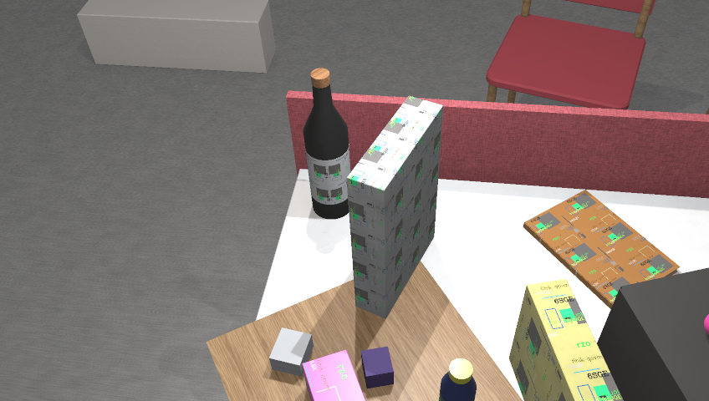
From the camera's viewpoint, the closer of the block at (291, 352) and pixel (159, 373) is the block at (291, 352).
The camera depth at pixel (658, 154) is 1.20 meters.
Along the camera's viewing axis, the box at (395, 204) is 0.93 meters out.
Depth-wise, of the bottle at (458, 382) and pixel (449, 228), the nearer is the bottle at (458, 382).
Pixel (148, 377) lies at roughly 1.95 meters from the camera.
